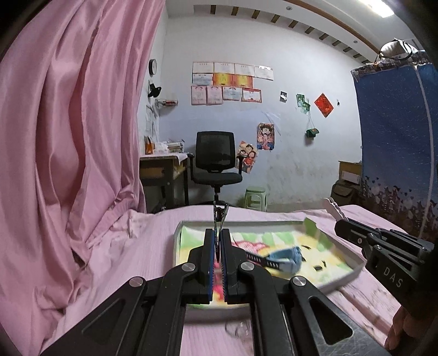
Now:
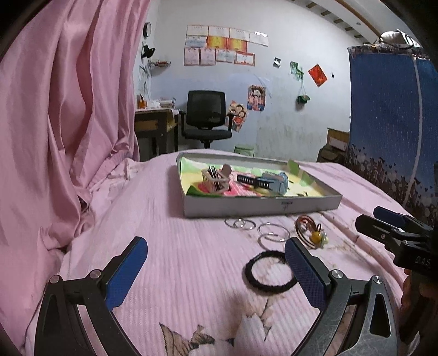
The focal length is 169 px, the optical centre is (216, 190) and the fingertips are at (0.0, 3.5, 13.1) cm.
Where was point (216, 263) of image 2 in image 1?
out of view
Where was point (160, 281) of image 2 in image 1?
out of view
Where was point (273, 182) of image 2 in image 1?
[284, 262]
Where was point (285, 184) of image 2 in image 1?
[298, 264]
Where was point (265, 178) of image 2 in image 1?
[275, 256]
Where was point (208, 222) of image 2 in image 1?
[204, 330]
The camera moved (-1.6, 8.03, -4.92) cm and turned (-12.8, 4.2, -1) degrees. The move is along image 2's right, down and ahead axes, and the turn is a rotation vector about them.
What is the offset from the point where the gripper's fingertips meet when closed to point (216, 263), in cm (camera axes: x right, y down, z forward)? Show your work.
Match in image 1: out of view, so can't triangulate
Depth: about 15.1 cm
Right of the camera: about 0.0 cm
Down from the camera: about 7.0 cm
Offset = (right, down, depth) - fingertips = (0.0, 7.0, 15.1) - (0.0, 3.5, 13.1) = (0.0, 3.5, 2.0) cm
Between the fingers? no
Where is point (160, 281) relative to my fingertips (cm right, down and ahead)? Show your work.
Match in image 1: out of view, so can't triangulate
Depth: about 12.7 cm
Right of the camera: about -4.9 cm
Down from the camera: about 7.9 cm
Offset = (right, down, depth) - fingertips = (-4.9, 7.9, 12.7) - (0.0, 3.5, 13.1) = (-4.9, 4.4, -0.4) cm
Between the fingers? no
